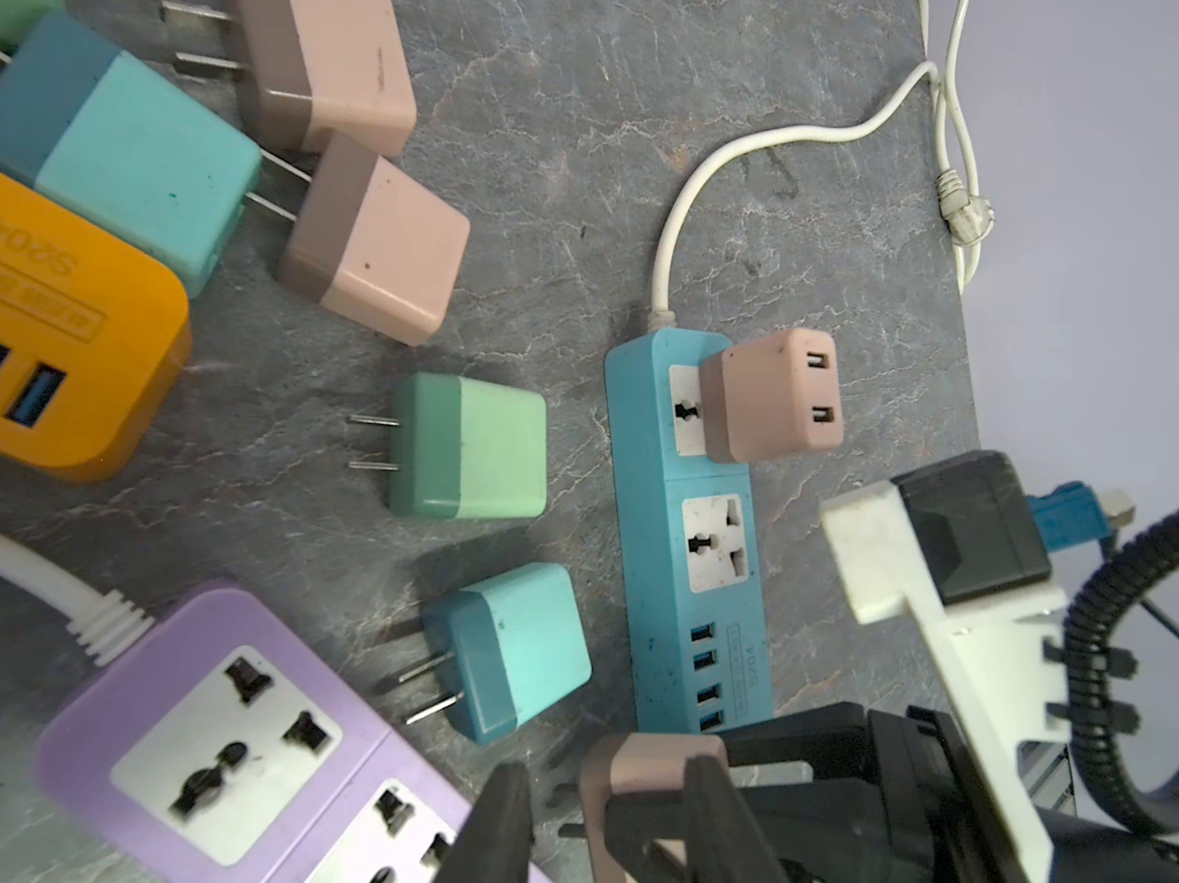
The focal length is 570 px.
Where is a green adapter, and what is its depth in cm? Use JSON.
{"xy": [465, 466], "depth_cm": 17.3}
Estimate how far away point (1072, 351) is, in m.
0.45
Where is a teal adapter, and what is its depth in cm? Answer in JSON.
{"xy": [505, 628], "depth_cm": 17.5}
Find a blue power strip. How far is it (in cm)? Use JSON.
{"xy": [701, 677], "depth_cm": 21.7}
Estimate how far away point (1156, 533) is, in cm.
13.0
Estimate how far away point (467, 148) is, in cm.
21.4
